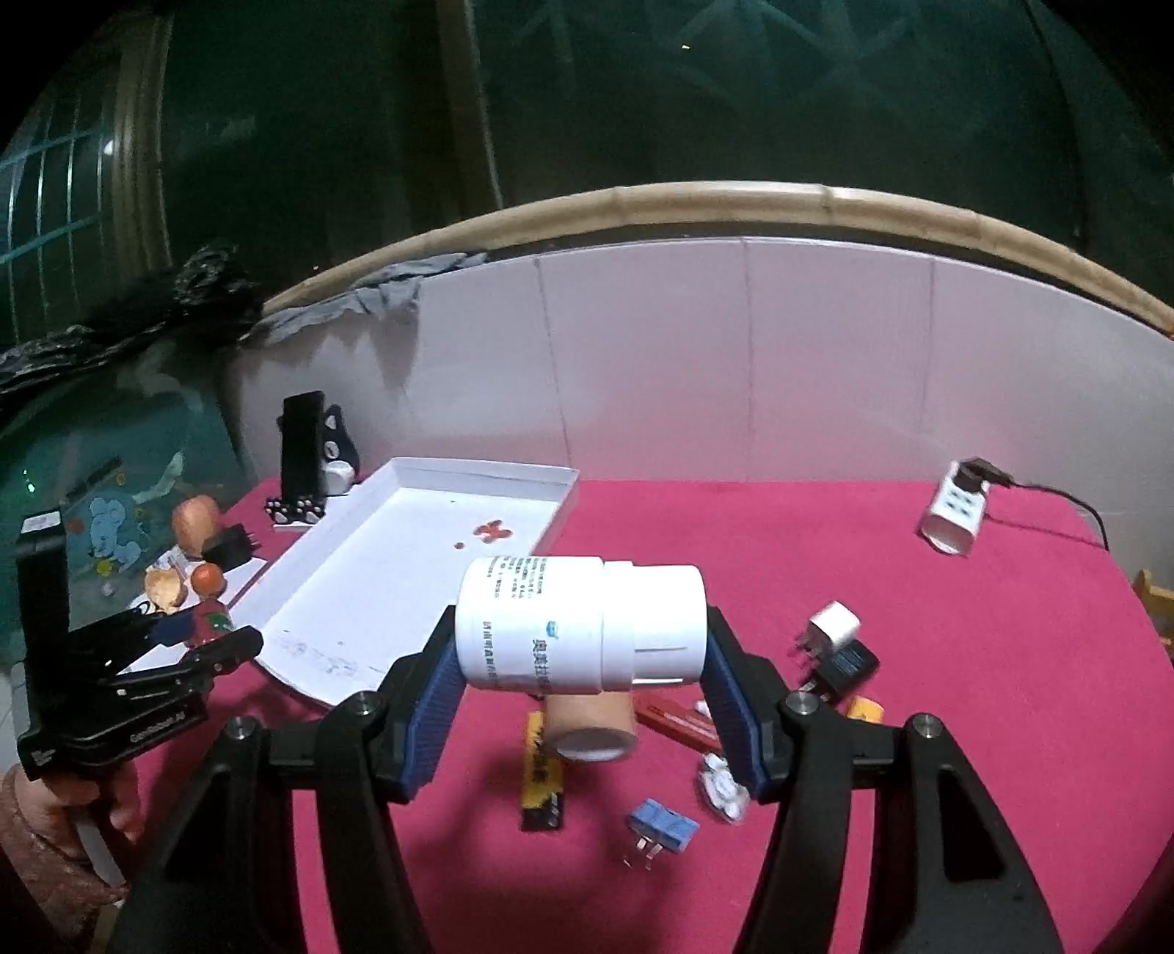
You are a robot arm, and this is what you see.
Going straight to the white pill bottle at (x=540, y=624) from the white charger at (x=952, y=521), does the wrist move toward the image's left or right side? Left.
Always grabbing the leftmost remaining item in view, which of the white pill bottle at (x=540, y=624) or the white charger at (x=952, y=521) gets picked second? The white charger.
